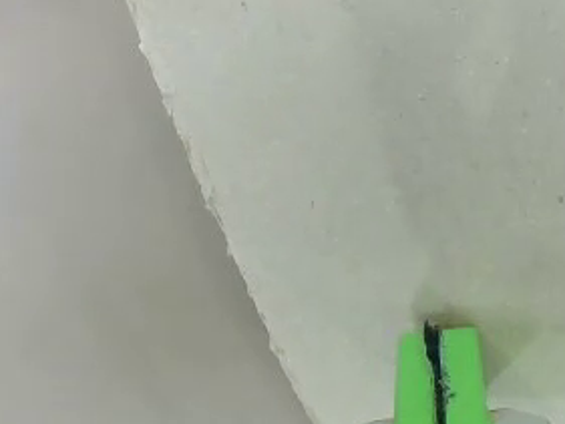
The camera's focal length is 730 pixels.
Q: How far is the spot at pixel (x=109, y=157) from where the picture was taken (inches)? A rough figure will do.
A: 10 in, roughly.
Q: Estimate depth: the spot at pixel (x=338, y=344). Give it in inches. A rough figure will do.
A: I'd say 6 in.
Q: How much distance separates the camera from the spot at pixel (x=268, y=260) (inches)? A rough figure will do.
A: Its depth is about 6 in.
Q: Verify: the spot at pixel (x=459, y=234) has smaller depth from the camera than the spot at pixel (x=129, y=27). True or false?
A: true
